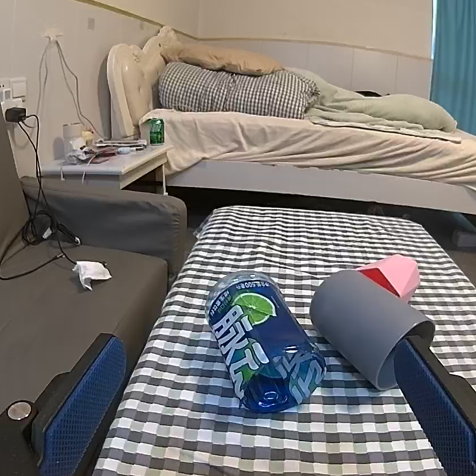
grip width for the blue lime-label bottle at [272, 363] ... 6 centimeters.
